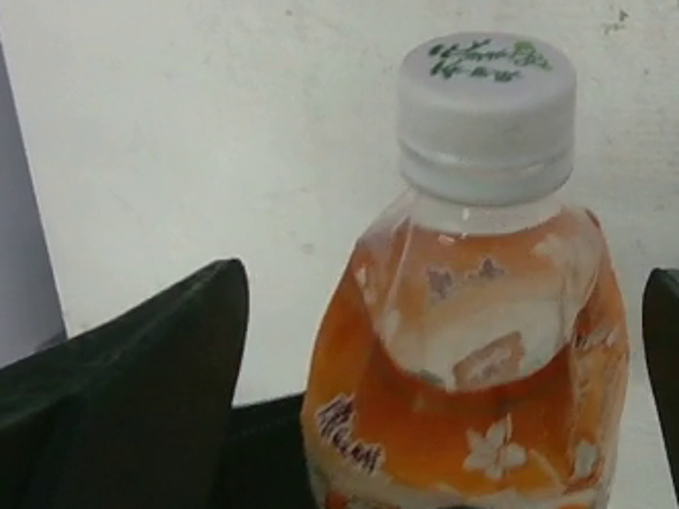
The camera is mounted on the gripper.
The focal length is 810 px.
How much distance separates the camera from the surface at (211, 305)? (Unit: centimetres) 13.4 centimetres.
How much distance separates the camera from the surface at (88, 213)? (Unit: centimetres) 61.0 centimetres.
How much distance separates the camera from the surface at (11, 187)? (Unit: centimetres) 68.6 centimetres.
How much distance separates the camera from the surface at (121, 309)? (Unit: centimetres) 62.8 centimetres.
How much distance separates the camera from the surface at (97, 485)? (Unit: centimetres) 9.6 centimetres.
How much distance separates the camera from the surface at (524, 426)? (Unit: centimetres) 14.8 centimetres.
please estimate depth for the surface at (246, 64)
(Unit: centimetres) 44.7 centimetres.
